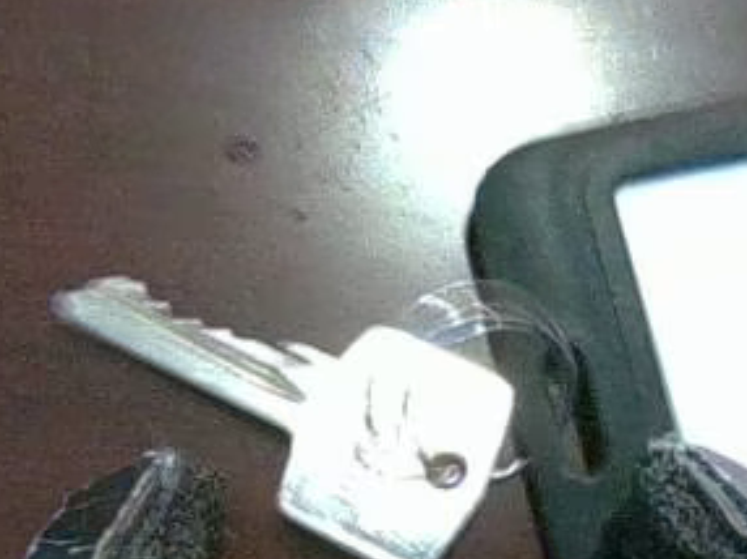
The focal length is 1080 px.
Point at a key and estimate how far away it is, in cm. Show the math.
Pixel: (398, 421)
Endpoints: (77, 291), (482, 493)
Size in pixels = √((482 - 77)² + (493 - 291)²) = 453 px
True size ≈ 5.1 cm
Depth = focal length · true size / size in pixels = 1080 · 5.1 / 453 = 12.2 cm
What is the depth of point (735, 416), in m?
0.109
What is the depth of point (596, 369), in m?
0.113
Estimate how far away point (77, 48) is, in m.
0.132
